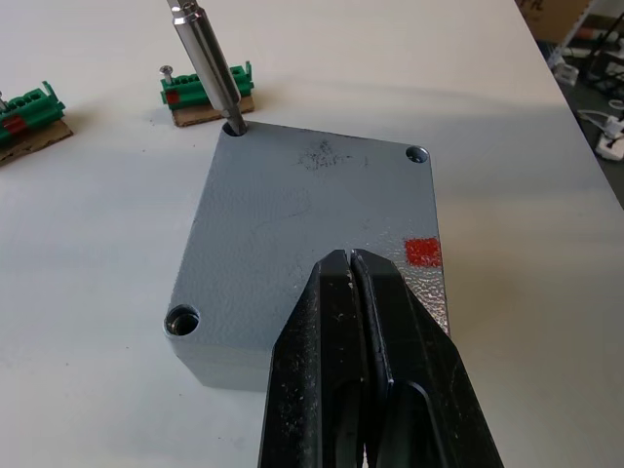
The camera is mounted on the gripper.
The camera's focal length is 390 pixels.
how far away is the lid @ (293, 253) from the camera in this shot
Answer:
about 10.5 cm
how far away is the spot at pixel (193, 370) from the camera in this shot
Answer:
about 11.3 cm
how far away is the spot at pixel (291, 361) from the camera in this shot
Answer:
about 6.3 cm
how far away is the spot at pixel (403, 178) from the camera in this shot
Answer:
about 12.6 cm
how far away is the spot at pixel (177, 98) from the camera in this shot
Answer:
about 19.7 cm
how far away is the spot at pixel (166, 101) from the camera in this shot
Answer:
about 20.0 cm
